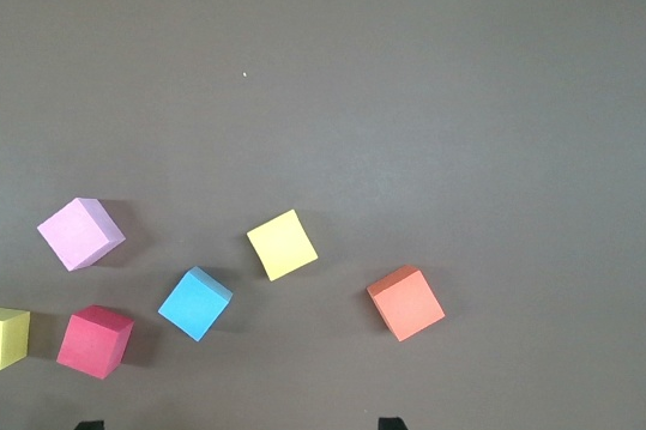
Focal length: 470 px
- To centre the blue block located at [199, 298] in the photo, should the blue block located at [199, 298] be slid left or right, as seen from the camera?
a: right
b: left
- a
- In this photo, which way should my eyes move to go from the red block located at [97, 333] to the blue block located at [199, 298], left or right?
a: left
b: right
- b
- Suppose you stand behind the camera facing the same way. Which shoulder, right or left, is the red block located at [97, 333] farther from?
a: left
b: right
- b
